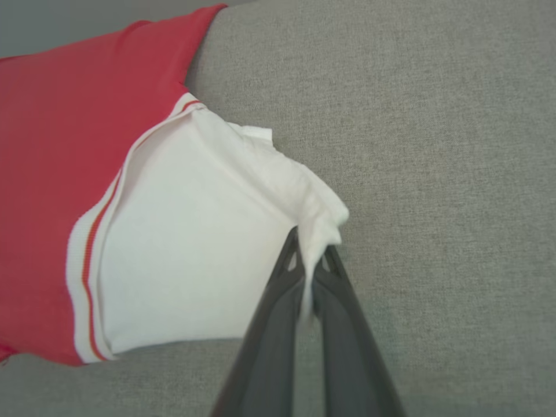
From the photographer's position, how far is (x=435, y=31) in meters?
0.192

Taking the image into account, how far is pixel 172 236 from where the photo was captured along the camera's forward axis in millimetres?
166

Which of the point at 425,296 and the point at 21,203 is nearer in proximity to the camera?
the point at 425,296

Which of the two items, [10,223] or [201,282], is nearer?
[201,282]

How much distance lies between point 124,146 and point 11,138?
112 mm

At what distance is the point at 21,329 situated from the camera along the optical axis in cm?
17.4

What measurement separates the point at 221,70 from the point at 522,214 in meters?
0.218

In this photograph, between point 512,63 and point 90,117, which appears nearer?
point 512,63

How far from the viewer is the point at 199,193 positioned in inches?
6.52

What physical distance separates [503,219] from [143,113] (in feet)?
0.771

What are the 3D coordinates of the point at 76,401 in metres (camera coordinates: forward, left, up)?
(0.164, 0.115, -0.110)

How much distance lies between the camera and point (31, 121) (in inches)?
9.07

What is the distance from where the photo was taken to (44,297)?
0.587 ft

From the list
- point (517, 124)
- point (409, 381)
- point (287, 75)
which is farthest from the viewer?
point (287, 75)

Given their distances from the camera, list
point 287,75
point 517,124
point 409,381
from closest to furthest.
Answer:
point 409,381, point 517,124, point 287,75

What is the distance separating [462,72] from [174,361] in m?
0.250

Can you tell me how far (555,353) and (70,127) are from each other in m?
0.330

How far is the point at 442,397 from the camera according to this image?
12.9 cm

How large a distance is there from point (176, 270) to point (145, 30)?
0.669 ft

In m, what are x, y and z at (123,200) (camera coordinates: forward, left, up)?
(0.180, 0.095, 0.005)

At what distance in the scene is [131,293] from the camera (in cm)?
16.6

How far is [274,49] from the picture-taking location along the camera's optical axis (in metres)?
0.214

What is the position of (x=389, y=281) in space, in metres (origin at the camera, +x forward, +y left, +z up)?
(0.146, -0.059, -0.038)
